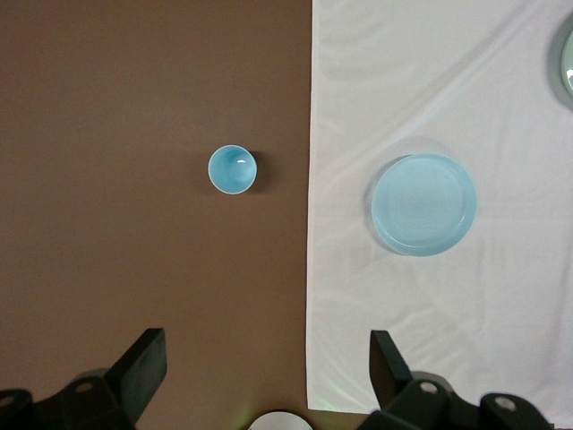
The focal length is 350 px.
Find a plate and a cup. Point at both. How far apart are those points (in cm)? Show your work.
Plate: at (423, 204), depth ~ 61.7 cm
Cup: at (233, 169), depth ~ 62.4 cm
Difference in the image plane ~ 34.5 cm
Depth difference = 62.4 - 61.7 = 0.7 cm
Straight-line distance = sqrt(difference in the image plane**2 + depth difference**2) = sqrt(34.5**2 + 0.7**2) = 34.5 cm
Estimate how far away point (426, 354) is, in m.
0.674
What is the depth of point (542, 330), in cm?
65.5
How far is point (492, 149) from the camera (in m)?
0.601
